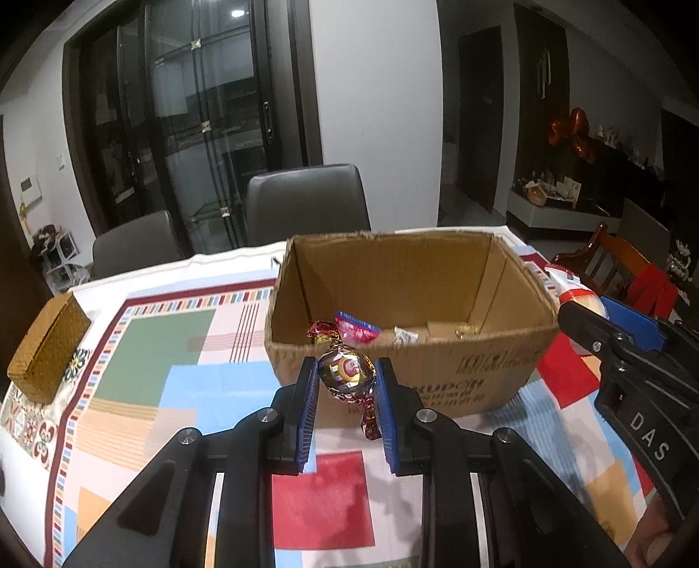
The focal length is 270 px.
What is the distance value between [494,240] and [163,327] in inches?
21.07

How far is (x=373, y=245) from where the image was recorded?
0.923 feet

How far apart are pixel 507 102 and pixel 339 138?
1.942m

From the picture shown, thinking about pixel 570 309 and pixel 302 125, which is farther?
pixel 302 125

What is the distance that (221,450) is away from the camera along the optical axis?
64 millimetres

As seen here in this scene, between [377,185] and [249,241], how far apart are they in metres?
0.733

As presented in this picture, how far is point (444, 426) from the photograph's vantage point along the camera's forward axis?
2.71 inches

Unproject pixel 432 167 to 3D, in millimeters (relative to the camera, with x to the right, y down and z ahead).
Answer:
(435, -660, 1203)

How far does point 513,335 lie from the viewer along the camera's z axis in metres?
0.161

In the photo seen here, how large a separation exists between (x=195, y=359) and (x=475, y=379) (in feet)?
1.208

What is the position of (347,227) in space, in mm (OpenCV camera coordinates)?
(5, -219, 830)

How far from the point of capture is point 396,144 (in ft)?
3.682

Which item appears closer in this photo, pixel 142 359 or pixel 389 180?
pixel 142 359

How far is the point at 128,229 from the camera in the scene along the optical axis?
61.4cm

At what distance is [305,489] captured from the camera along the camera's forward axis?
0.213 m

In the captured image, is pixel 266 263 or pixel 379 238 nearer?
pixel 379 238

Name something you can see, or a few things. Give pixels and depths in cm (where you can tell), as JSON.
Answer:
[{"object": "table", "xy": [144, 349], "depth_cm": 36.6}, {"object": "open cardboard box", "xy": [437, 375], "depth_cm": 19.0}, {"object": "woven box", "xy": [47, 349]}, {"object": "wrappers", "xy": [356, 328], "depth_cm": 31.3}]

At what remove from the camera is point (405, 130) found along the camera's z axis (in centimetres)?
107.9
